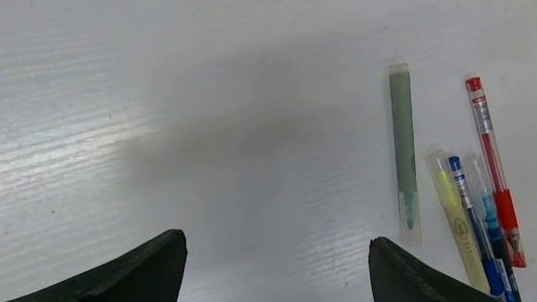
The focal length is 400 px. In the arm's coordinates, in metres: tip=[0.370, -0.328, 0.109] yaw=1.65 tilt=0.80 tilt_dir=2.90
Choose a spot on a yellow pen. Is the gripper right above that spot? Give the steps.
Yellow pen: pixel (437, 159)
Spot straight below the gripper: (234, 207)
Gap right in the picture: about 0.138 m
Gap up in the picture: about 0.028 m
Picture right, in the arm's axes = (cos(yaw), sin(yaw)) = (cos(1.65), sin(1.65)) = (-0.079, 0.997)
Picture up, in the arm's axes = (-sin(yaw), cos(yaw)) = (-0.997, -0.079)
Move = gap right * picture right + gap up * picture up = 0.138 * (-0.079, 0.997) + 0.028 * (-0.997, -0.079) = (-0.039, 0.135) m
Goal = tip + move = (0.370, -0.328) + (-0.039, 0.135) = (0.331, -0.193) m
Length of the move = sqrt((-0.039)^2 + 0.135^2) = 0.141 m
Lined up (within 0.02 m)? 0.141 >= 0.02, so no
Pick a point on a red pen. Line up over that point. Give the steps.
Red pen: pixel (507, 215)
Spot straight below the gripper: (234, 207)
Gap right in the picture: about 0.197 m
Gap up in the picture: about -0.013 m
Picture right, in the arm's axes = (cos(yaw), sin(yaw)) = (cos(1.65), sin(1.65)) = (-0.079, 0.997)
Picture up, in the arm's axes = (-sin(yaw), cos(yaw)) = (-0.997, -0.079)
Move = gap right * picture right + gap up * picture up = 0.197 * (-0.079, 0.997) + (-0.013) * (-0.997, -0.079) = (-0.003, 0.197) m
Goal = tip + move = (0.370, -0.328) + (-0.003, 0.197) = (0.367, -0.131) m
Length of the move = sqrt((-0.003)^2 + 0.197^2) = 0.197 m
Already lined up (within 0.02 m)? 0.197 >= 0.02, so no
